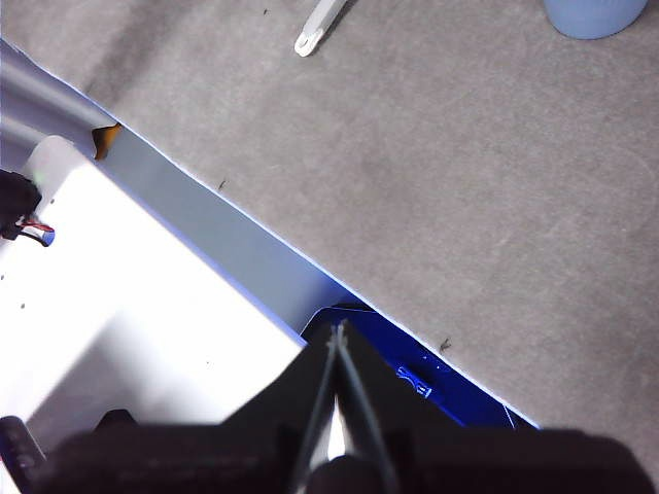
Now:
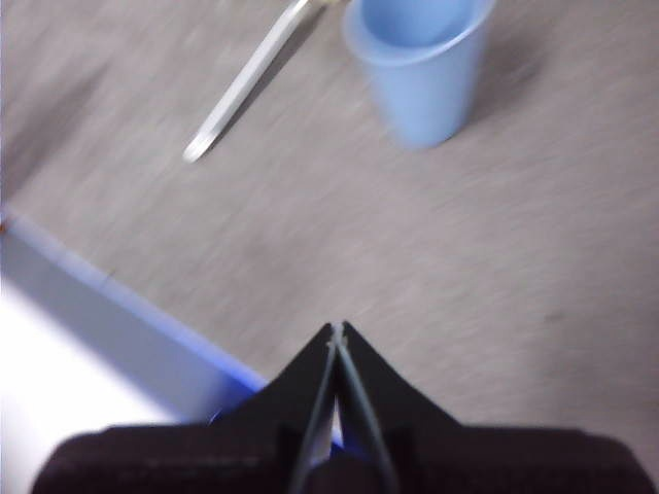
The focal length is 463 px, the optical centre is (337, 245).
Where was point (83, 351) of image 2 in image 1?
[198, 262]
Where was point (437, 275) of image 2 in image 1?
[595, 204]
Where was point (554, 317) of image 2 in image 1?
out of view
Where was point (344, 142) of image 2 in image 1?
[482, 33]
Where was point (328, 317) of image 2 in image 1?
[454, 246]
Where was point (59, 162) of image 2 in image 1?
[163, 63]
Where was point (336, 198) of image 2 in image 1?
[469, 105]
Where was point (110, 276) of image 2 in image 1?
[221, 187]
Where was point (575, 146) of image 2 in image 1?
out of view
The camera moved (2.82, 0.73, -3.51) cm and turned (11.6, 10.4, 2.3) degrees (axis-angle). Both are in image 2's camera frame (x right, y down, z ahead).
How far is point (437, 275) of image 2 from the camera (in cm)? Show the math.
Match in image 1: (595, 204)
Lens distortion: small
With the camera's turn undone = (595, 204) rotated by (-11.6, -10.4, -2.3) degrees = (494, 290)
Parallax in x = 494 - 437 = 57 px
Pixels from centre = 494 - 337 = 157 px
Depth = (focal length * move right - pixels from centre * move ahead) / parallax = (463 * 2.82 - 157 * (-3.51)) / 57 = (1305.66 - (-551.07)) / 57 = 1856.73 / 57 = 32.6 cm
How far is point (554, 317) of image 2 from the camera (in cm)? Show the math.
Match in image 1: out of view, so can't triangulate
Estimated depth ~ 30.0 cm
